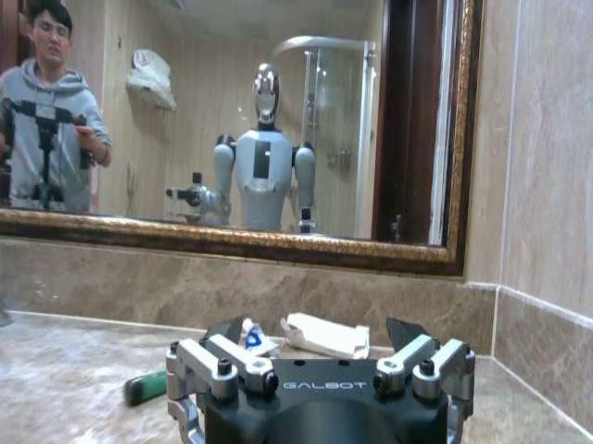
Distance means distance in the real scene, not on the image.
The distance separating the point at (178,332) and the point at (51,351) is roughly 9 inches.
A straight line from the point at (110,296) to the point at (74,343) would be 5 inches long.
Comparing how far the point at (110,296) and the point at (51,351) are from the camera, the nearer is the point at (51,351).
